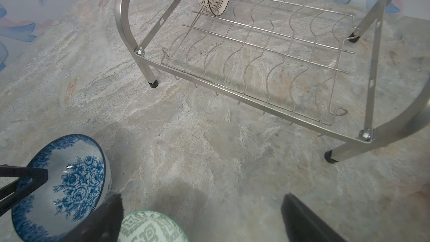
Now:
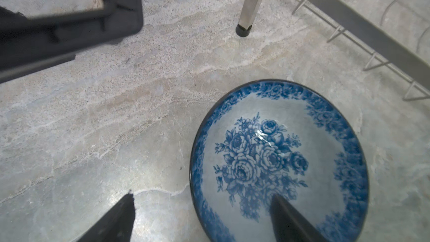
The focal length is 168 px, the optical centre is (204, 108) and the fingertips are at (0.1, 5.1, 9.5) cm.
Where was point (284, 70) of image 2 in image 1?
[180, 98]
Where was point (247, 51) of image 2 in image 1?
[158, 95]
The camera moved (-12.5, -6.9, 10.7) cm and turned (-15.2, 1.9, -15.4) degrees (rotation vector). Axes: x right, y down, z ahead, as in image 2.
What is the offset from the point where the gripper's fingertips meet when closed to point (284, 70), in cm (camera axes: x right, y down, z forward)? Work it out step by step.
Same point in image 1: (180, 98)
Lens distortion: small
Without the rotation = (180, 98) rotated by (15.2, -1.9, 15.4) degrees = (183, 44)
Shift in x = 183 − 284 = -101 px
Pixels from centre = 183 − 204 = -21 px
Depth = (focal length × move right − pixels from centre × move ahead) ÷ shift = (168 × (-12.5) − (-21) × 10.7) ÷ (-101) = (-2100 − (-224.7)) ÷ (-101) = -1875.3 ÷ (-101) = 18.6 cm
Right of the camera ≈ 8.9 cm
Down from the camera ≈ -3.9 cm
Offset = (right, down, depth) − fingertips = (8.9, -3.9, 18.6) − (0.1, 5.1, 9.5) = (8.8, -9.0, 9.1) cm
Would closing now pinch that exact spot? no
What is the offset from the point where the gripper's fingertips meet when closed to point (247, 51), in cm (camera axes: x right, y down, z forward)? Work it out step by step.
Same point in image 1: (158, 95)
Lens distortion: small
Without the rotation = (158, 95) rotated by (15.2, -1.9, 15.4) degrees = (160, 34)
Shift in x = 160 − 247 = -87 px
Pixels from centre = 160 − 204 = -44 px
Depth = (focal length × move right − pixels from centre × move ahead) ÷ shift = (168 × (-12.5) − (-44) × 10.7) ÷ (-87) = (-2100 − (-470.8)) ÷ (-87) = -1629.2 ÷ (-87) = 18.7 cm
Right of the camera ≈ 4.8 cm
Down from the camera ≈ -5.9 cm
Offset = (right, down, depth) − fingertips = (4.8, -5.9, 18.7) − (0.1, 5.1, 9.5) = (4.7, -11.0, 9.2) cm
Would closing now pinch that exact spot? no
